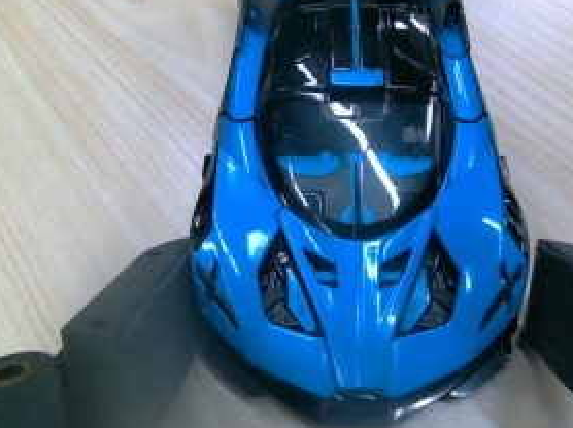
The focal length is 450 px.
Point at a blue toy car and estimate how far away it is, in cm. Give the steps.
Location: (359, 254)
Edge pixels: (196, 206), (518, 206)
Size in pixels = 518 − 196 = 322 px
Real size ≈ 5.8 cm
Depth = focal length × real size ÷ size in pixels = 450 × 5.8 ÷ 322 = 8.1 cm
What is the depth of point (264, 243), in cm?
7.7
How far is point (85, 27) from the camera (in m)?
0.160
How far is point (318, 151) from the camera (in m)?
0.082
